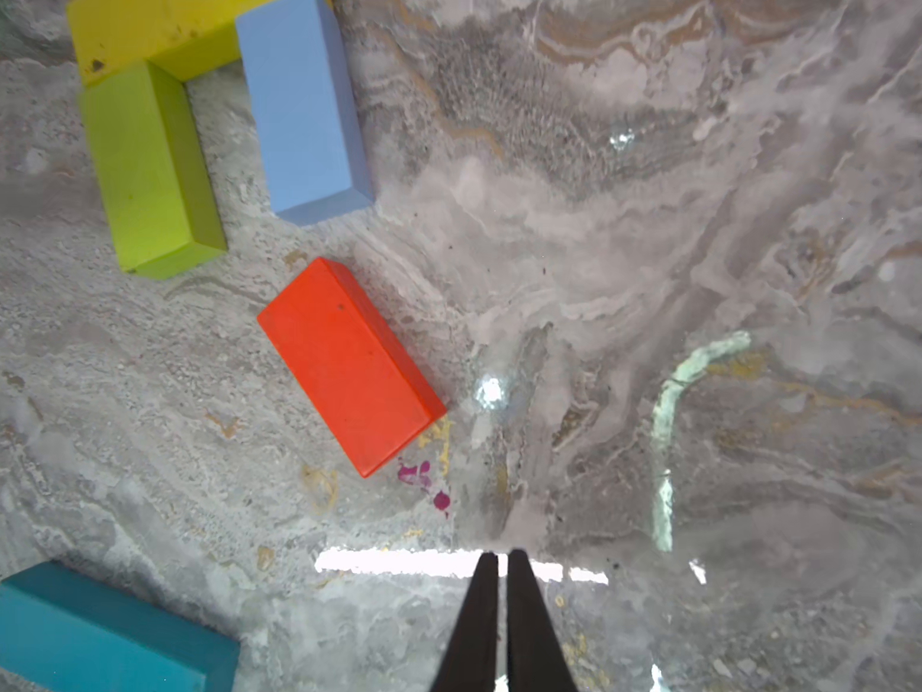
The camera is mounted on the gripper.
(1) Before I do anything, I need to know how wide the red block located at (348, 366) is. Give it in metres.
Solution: 0.032
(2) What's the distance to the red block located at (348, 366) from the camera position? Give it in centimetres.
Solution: 12.3
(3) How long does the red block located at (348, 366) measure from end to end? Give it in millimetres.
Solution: 60
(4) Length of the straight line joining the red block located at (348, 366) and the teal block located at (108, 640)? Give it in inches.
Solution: 5.1
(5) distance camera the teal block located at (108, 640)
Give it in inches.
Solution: 5.5
